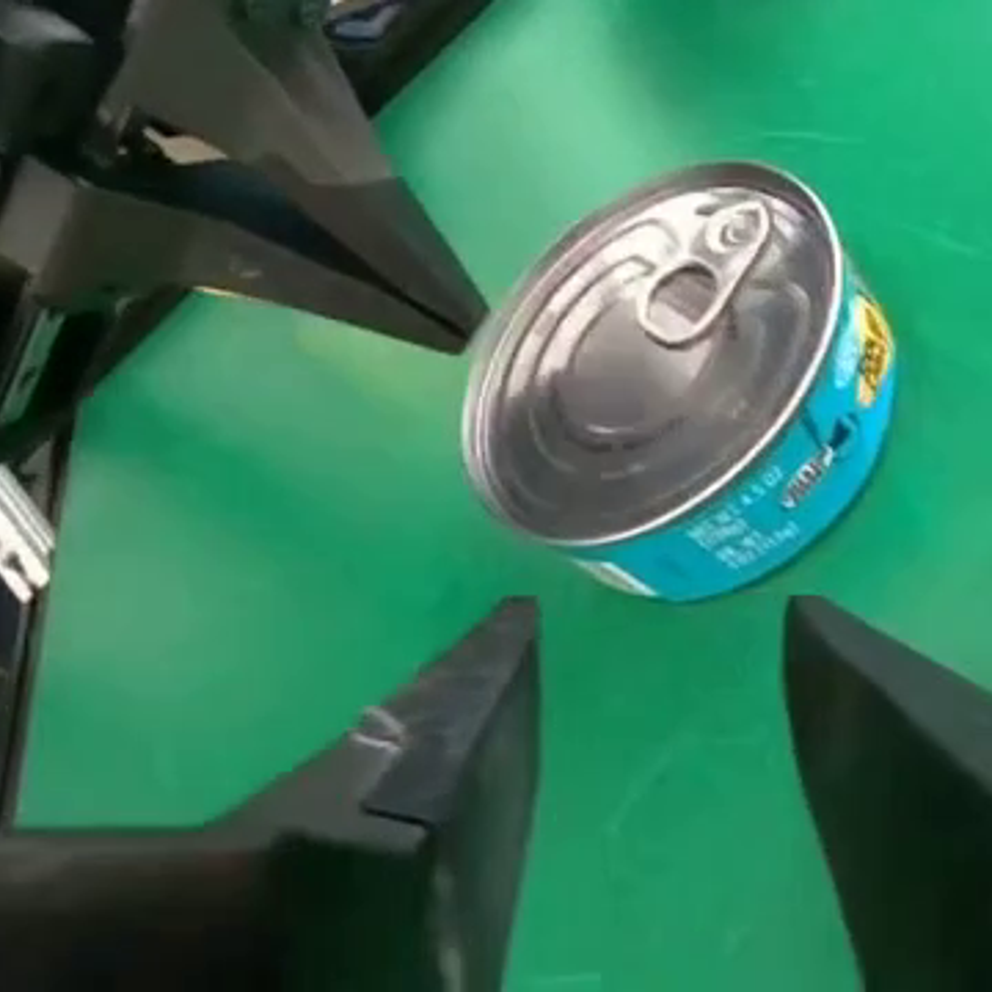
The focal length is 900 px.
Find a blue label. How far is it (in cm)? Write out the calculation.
Position in the image: (778, 513)
Opposite edges: (649, 593), (894, 348)
Size in pixels = √((894 - 649)² + (593 - 348)²) = 346 px
Physical size ≈ 6.4 cm
Depth = focal length × physical size / size in pixels = 900 × 6.4 / 346 = 16.6 cm
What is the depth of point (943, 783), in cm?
6.8
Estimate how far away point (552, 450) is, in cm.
17.2
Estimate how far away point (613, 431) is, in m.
0.17
